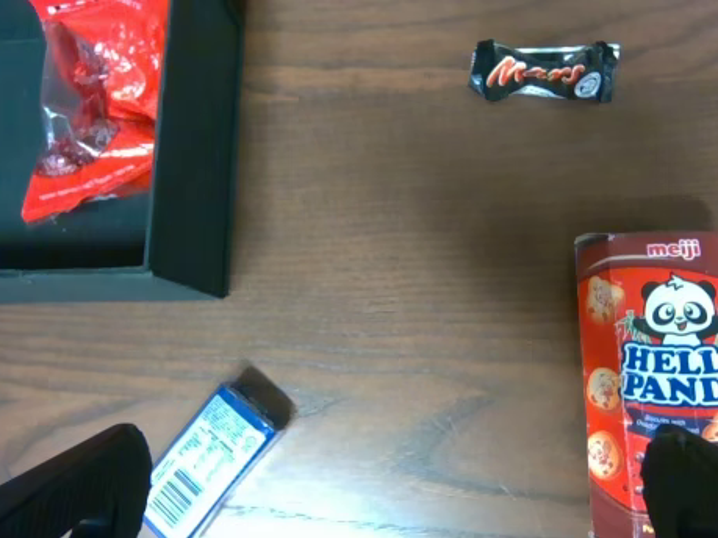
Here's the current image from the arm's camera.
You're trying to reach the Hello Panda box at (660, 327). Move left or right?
Right, no doubt.
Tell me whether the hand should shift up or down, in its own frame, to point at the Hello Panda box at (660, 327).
Move the gripper down.
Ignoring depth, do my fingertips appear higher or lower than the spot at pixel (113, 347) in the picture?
In the picture, the fingertips appear lower than the spot at pixel (113, 347).
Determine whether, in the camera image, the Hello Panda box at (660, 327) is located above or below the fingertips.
In the camera image, the Hello Panda box at (660, 327) is above the fingertips.
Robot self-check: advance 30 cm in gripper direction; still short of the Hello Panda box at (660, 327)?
nope
